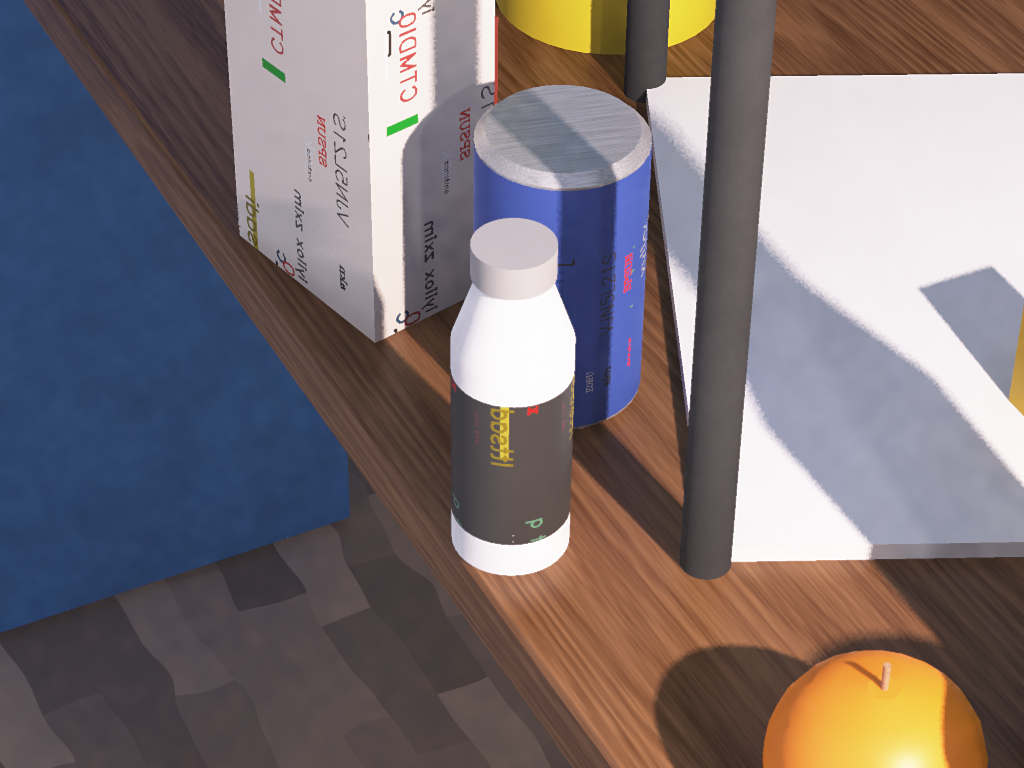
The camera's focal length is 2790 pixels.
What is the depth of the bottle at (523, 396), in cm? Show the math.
Physical size: about 4.3 cm
Endpoints: (451, 396), (573, 396)
Apparent size = 573 - 451 = 122 px
Distance = focal length * physical size / apparent size = 2790 * 4.3 / 122 = 98.3 cm
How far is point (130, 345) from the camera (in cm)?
204.6
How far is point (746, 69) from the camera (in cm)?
87.9
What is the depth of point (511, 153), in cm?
101.5
